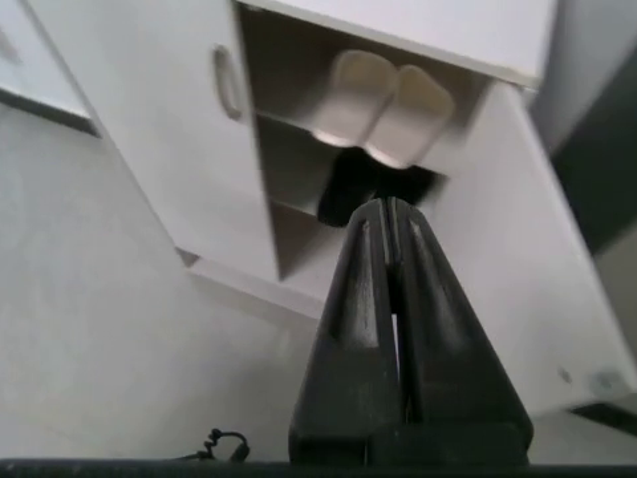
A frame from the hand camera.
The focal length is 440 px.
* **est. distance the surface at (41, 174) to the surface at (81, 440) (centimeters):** 69
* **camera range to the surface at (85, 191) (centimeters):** 118
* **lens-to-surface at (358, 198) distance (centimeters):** 74
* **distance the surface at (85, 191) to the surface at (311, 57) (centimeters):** 83
